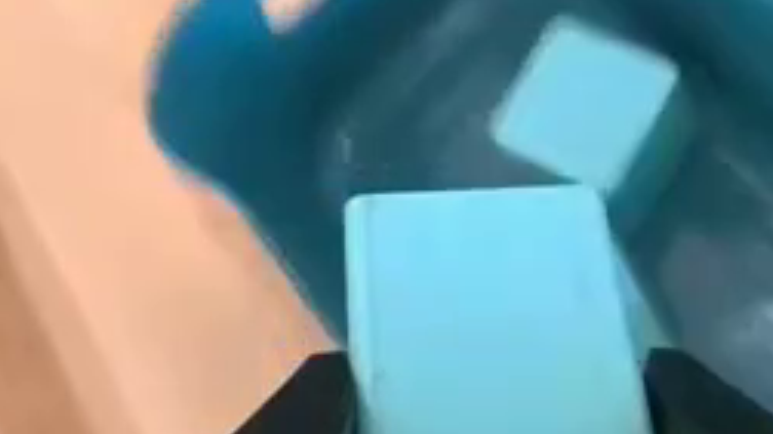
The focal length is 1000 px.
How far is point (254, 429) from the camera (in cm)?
8.5
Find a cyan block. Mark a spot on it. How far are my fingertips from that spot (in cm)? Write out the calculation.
Where the fingertips would meet: pixel (459, 398), depth ≈ 10.9 cm
Cyan block: pixel (494, 346), depth ≈ 9.7 cm
Forward = object depth − fingertip depth = 9.7 − 10.9 = -1.2 cm
Right of the fingertips ≈ 0.2 cm
Down from the fingertips ≈ -0.7 cm
Total distance = √(forward² + right² + down²) = √((-1.2)² + 0.2² + (-0.7)²) = 1.4 cm
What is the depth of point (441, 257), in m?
0.10
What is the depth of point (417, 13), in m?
0.26
